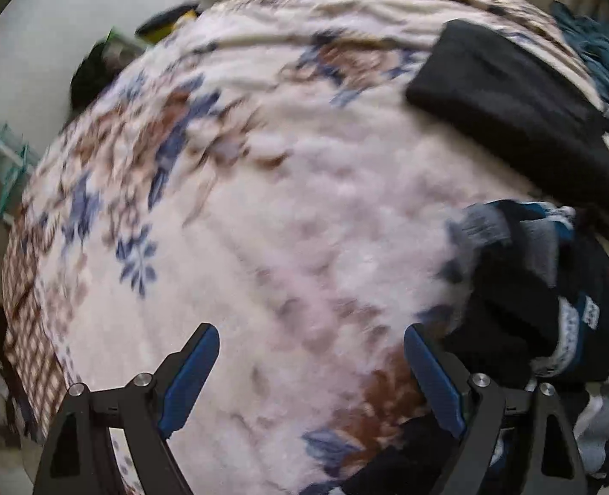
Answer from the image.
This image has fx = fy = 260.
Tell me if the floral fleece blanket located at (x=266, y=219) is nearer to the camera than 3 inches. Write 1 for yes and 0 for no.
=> 0
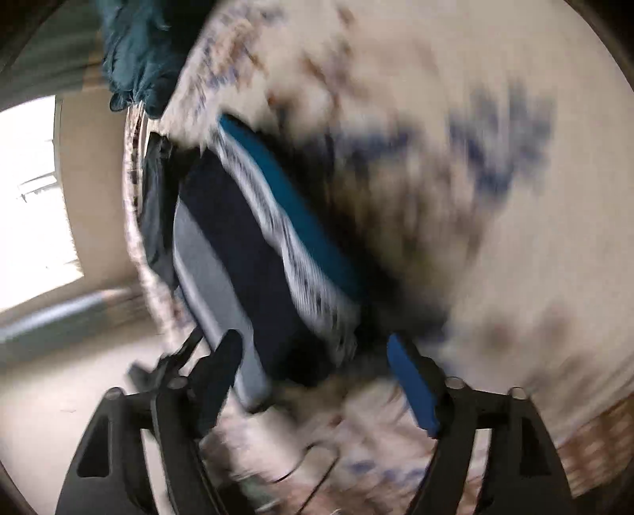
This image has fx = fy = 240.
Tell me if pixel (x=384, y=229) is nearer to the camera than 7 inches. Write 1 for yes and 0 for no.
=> 1
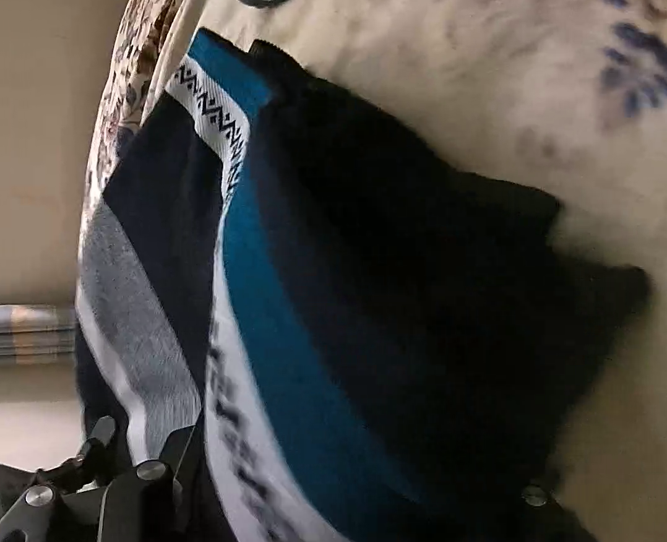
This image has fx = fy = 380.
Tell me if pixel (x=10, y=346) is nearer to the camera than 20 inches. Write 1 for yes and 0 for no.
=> 0
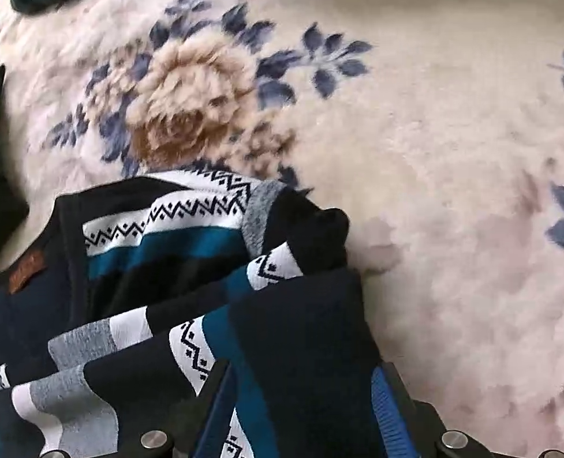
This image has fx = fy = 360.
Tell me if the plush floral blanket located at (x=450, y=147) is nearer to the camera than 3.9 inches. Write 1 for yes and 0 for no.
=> 0
